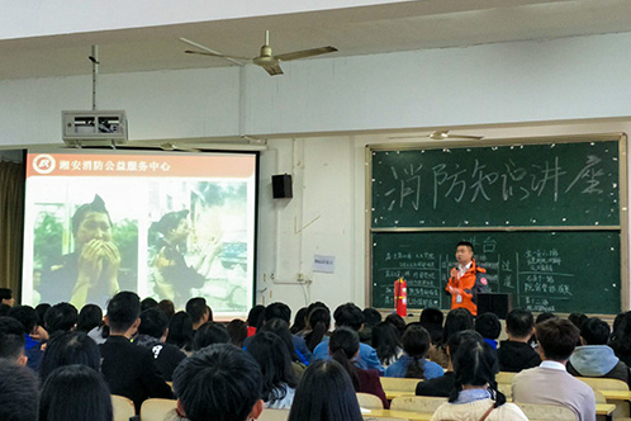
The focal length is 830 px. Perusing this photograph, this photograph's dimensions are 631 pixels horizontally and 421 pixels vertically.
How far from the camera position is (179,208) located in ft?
34.0

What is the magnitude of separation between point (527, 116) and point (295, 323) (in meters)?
2.58

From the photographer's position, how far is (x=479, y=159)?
30.7ft

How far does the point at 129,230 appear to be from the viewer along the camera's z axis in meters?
10.3

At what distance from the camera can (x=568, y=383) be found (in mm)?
3830

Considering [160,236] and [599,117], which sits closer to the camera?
[599,117]

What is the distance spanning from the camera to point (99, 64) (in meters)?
8.08

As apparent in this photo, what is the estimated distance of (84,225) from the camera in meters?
10.2

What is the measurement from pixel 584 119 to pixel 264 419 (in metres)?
4.51

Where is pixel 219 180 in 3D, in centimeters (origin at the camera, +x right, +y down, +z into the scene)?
(-120, -37, 1038)

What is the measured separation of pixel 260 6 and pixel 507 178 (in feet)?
18.2

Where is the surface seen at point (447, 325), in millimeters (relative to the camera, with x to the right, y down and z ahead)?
(894, 774, 5617)

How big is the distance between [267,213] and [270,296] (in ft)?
3.43

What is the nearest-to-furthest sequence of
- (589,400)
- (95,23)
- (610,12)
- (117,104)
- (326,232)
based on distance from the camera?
1. (589,400)
2. (95,23)
3. (610,12)
4. (117,104)
5. (326,232)

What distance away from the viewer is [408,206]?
9.70 metres

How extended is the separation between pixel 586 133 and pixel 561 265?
4.66 feet

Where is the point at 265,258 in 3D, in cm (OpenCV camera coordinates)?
(-64, 60, 1054)

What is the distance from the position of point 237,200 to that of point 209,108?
2460 mm

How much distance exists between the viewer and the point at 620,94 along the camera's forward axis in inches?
261

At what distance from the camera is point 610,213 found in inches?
341

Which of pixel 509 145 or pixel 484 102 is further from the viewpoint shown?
pixel 509 145

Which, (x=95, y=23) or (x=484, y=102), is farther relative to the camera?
(x=484, y=102)

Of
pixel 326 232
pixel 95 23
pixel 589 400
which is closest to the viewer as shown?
pixel 589 400
